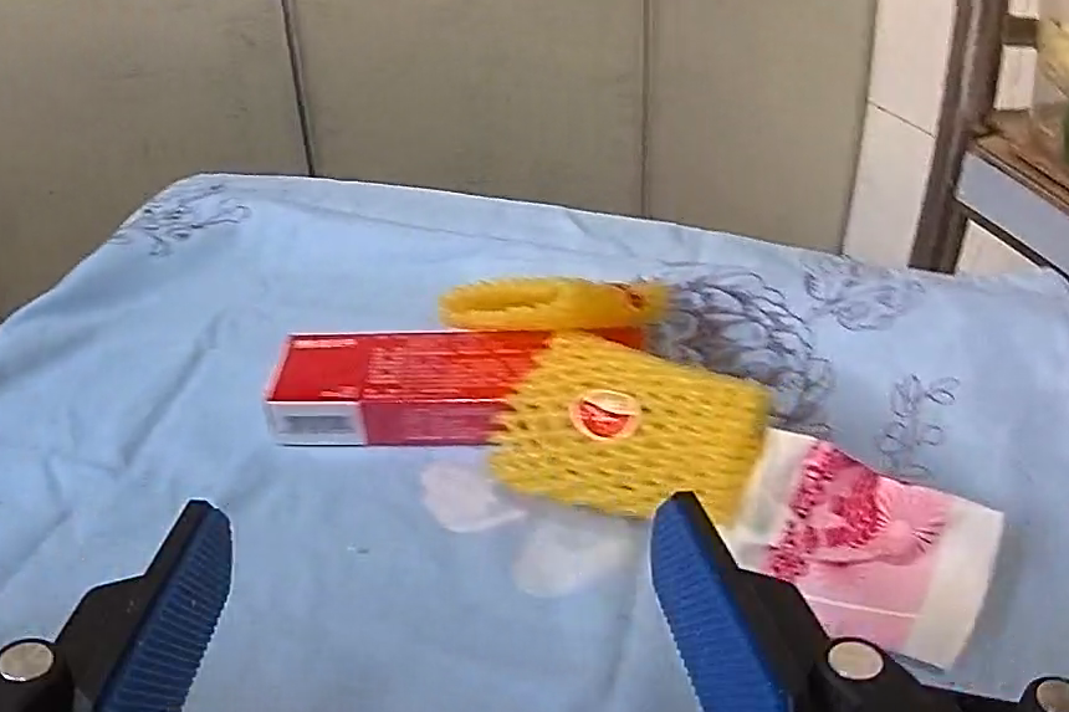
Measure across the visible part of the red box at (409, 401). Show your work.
Actual size: about 4.1 cm
Edge pixels: (409, 333), (409, 444)
Apparent size = 444 - 333 = 111 px
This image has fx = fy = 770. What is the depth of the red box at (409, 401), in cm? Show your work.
Distance from the camera = focal length * actual size / apparent size = 770 * 4.1 / 111 = 28.4 cm
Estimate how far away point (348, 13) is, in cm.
71.1
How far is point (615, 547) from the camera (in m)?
0.227
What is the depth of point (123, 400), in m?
0.304
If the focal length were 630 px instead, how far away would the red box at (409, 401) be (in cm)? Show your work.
Distance from the camera = focal length * actual size / apparent size = 630 * 4.1 / 111 = 23.3 cm
